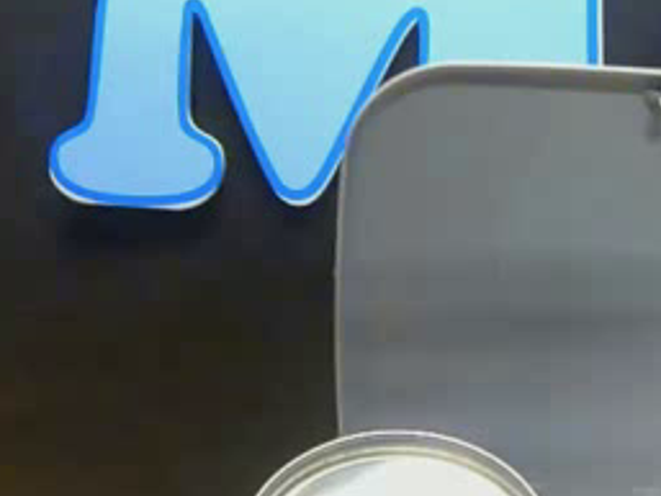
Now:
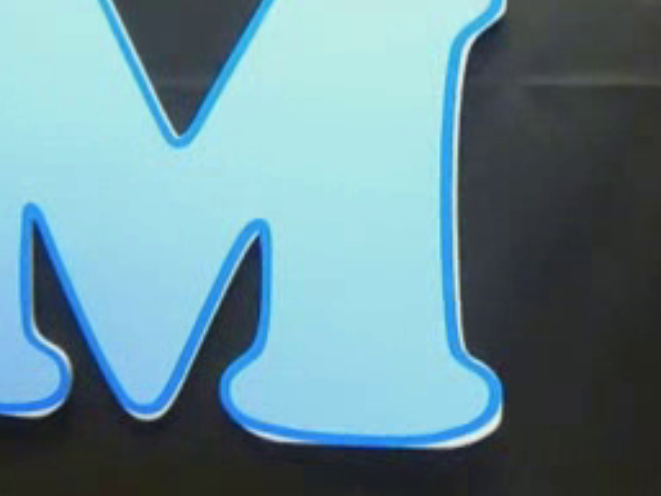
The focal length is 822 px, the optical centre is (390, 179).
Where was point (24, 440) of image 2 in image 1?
[168, 236]
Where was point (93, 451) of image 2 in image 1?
[240, 241]
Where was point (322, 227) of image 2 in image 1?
[477, 14]
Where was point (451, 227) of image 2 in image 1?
[596, 22]
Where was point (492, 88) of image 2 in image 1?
out of view
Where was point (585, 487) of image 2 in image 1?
out of view
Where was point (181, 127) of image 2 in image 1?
out of view
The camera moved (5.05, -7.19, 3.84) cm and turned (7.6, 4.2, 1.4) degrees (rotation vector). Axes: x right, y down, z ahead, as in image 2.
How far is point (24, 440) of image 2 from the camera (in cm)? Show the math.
Same point in image 1: (168, 236)
Lens distortion: too large to triangulate
Depth by eye: about 45.4 cm
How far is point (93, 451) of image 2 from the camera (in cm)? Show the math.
Same point in image 1: (240, 241)
Lens distortion: too large to triangulate
Depth by eye: about 45.0 cm
